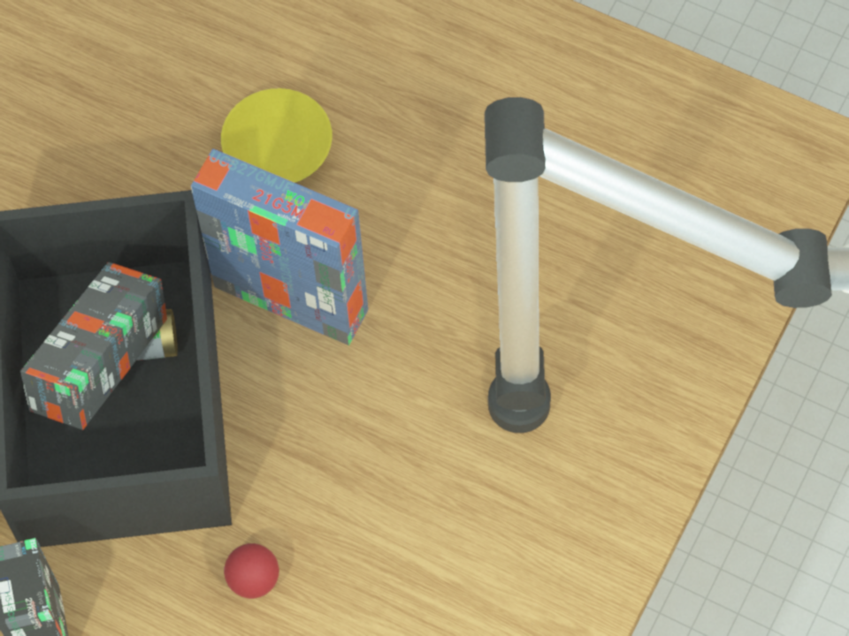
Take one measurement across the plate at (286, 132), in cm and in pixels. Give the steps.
Physical span ≈ 14.1 cm
Edges: (232, 110), (328, 150)
Apparent span = sqrt((328 - 232)^2 + (150 - 110)^2) = 104 px
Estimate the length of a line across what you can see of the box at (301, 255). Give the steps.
Physical span ≈ 23.4 cm
Edges: (197, 209), (365, 283)
Apparent span = sqrt((365 - 197)^2 + (283 - 209)^2) = 184 px
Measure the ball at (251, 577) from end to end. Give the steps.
Physical span ≈ 6.5 cm
Edges: (251, 543), (251, 598)
Apparent span = 598 - 543 = 55 px
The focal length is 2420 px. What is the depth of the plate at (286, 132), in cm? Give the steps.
Distance from the camera = focal length * physical span / apparent span = 2420 * 14.1 / 104 = 328.1 cm
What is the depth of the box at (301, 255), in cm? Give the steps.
Distance from the camera = focal length * physical span / apparent span = 2420 * 23.4 / 184 = 307.8 cm
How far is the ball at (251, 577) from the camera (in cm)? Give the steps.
Distance from the camera = focal length * physical span / apparent span = 2420 * 6.5 / 55 = 286.0 cm
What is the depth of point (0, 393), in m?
2.87
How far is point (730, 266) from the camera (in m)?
3.11
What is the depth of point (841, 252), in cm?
255.9
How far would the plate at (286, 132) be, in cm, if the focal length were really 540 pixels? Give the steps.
Distance from the camera = focal length * physical span / apparent span = 540 * 14.1 / 104 = 73.2 cm
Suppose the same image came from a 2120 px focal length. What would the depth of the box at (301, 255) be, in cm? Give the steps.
Distance from the camera = focal length * physical span / apparent span = 2120 * 23.4 / 184 = 269.6 cm
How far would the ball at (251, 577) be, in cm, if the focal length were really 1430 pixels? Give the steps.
Distance from the camera = focal length * physical span / apparent span = 1430 * 6.5 / 55 = 169.0 cm
